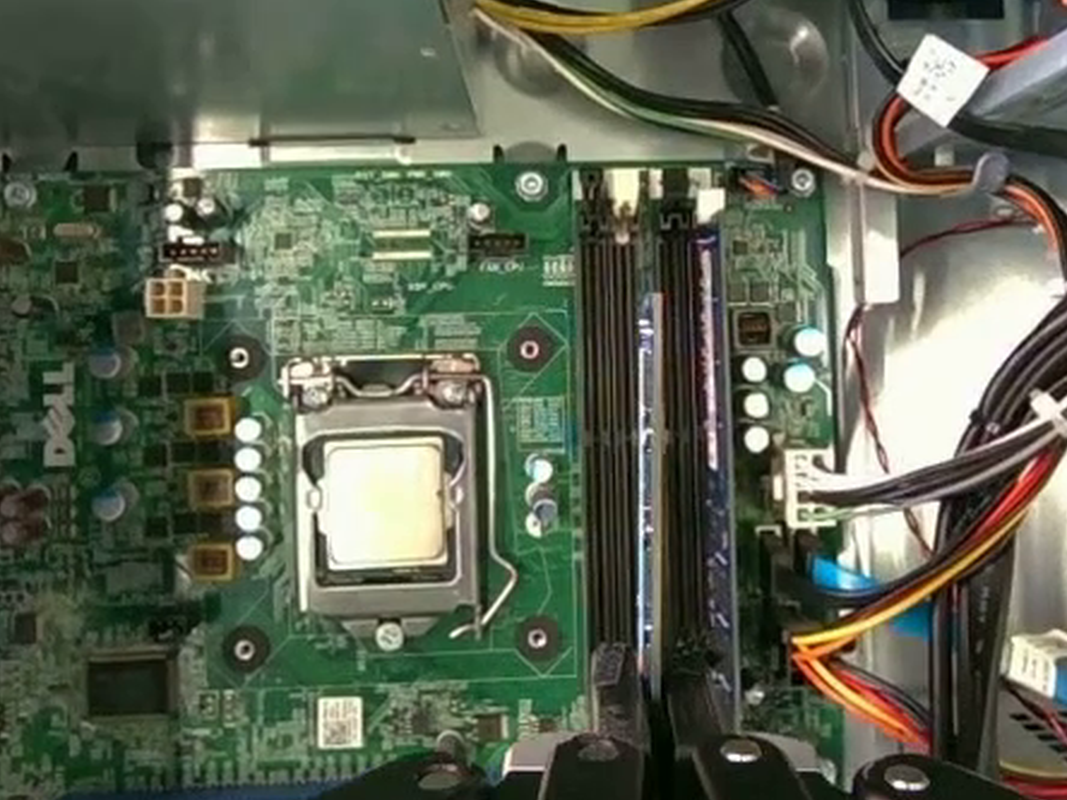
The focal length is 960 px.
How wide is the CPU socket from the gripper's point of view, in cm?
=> 4.6 cm
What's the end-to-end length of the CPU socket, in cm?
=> 6.7 cm
